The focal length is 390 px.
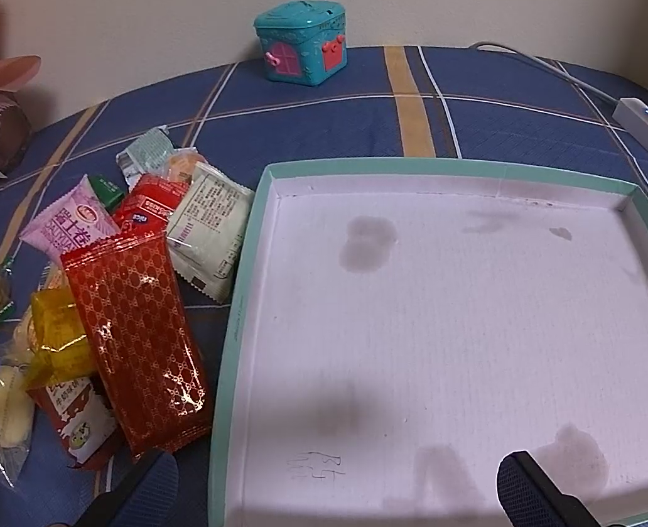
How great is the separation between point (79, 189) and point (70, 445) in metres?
0.168

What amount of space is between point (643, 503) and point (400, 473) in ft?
0.491

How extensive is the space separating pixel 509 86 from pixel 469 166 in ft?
0.688

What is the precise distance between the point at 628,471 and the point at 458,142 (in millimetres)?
274

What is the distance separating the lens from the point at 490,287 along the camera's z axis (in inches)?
8.62

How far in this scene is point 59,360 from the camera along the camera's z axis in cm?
17.2

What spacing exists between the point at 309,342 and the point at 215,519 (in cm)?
10.8

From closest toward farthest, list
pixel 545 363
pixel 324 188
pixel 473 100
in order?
pixel 545 363 < pixel 324 188 < pixel 473 100

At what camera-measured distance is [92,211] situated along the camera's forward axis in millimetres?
226

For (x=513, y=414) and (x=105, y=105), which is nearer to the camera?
(x=513, y=414)

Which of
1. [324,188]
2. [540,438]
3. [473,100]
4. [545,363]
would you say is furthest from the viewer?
[473,100]

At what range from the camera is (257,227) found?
0.774 feet

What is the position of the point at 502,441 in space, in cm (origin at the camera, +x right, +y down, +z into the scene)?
(9.1, 8.7, 16.5)

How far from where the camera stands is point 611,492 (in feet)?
0.446

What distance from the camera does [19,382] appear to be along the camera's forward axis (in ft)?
0.598

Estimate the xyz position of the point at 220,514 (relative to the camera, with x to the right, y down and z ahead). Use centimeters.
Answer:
(-4.7, 10.8, 13.9)

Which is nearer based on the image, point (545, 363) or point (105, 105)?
point (545, 363)

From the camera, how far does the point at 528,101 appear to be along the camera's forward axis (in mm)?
347

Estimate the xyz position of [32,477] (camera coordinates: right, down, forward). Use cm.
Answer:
(-20.2, 13.2, 17.6)

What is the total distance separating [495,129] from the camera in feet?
1.030

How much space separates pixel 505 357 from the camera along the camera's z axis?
0.630 feet

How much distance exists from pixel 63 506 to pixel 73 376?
89 mm

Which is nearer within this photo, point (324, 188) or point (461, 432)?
point (461, 432)
